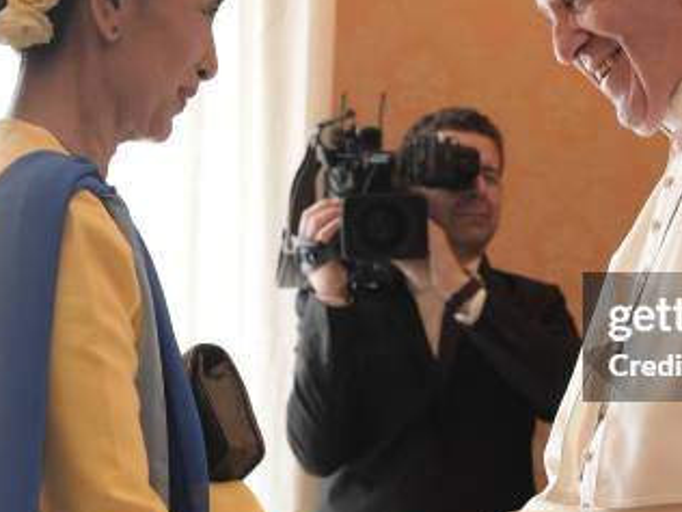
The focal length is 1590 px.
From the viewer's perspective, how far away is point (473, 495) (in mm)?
3250

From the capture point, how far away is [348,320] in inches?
129

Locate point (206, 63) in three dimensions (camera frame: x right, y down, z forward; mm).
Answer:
(-171, -244, 2027)

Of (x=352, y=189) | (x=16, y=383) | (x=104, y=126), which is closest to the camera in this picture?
(x=16, y=383)

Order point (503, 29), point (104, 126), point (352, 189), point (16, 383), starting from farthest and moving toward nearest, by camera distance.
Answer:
point (503, 29)
point (352, 189)
point (104, 126)
point (16, 383)

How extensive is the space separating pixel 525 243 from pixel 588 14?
202 cm

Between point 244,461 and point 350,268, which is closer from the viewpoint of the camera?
point 244,461

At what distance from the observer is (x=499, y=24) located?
13.8 feet

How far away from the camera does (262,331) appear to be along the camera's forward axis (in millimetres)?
3680

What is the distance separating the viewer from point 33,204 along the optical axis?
5.63 feet

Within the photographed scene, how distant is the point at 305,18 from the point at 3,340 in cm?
223

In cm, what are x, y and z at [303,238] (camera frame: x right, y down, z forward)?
(-8, -4, 325)

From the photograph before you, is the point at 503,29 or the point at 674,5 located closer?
the point at 674,5

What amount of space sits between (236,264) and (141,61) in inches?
70.3

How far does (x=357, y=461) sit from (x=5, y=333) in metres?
1.71

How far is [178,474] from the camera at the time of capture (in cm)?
185

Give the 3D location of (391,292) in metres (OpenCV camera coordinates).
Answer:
(0.11, 0.08, 3.38)

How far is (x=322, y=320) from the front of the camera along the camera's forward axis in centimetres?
328

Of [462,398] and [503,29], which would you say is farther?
[503,29]

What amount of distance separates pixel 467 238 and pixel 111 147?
1591 mm

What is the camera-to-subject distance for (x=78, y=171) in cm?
177

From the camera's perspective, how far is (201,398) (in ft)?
6.80

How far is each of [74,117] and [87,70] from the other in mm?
61
